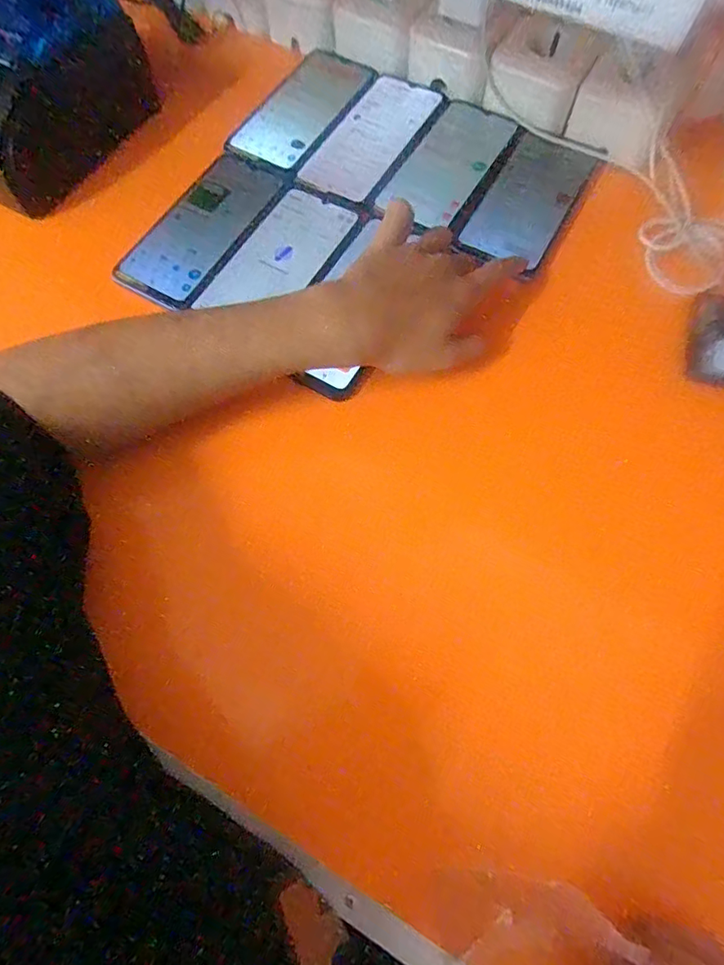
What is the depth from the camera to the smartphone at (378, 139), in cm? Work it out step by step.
Edges: (411, 84), (325, 192)
True size parallel to the image plane ≈ 12.7 cm
Size in pixels = √((411 − 325)² + (192 − 84)²) = 138 px
Focal length ≈ 520 px
Depth = focal length × true size / size in pixels = 520 × 12.7 / 138 = 47.9 cm
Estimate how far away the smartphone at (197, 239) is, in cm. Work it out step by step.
Edges: (251, 162), (144, 296)
True size parallel to the image plane ≈ 14.8 cm
Size in pixels = √((251 − 144)² + (296 − 162)²) = 171 px
Depth = focal length × true size / size in pixels = 520 × 14.8 / 171 = 45.0 cm
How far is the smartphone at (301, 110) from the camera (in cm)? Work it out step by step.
Edges: (347, 60), (256, 161)
True size parallel to the image plane ≈ 13.1 cm
Size in pixels = √((347 − 256)² + (161 − 60)²) = 136 px
Depth = focal length × true size / size in pixels = 520 × 13.1 / 136 = 50.1 cm
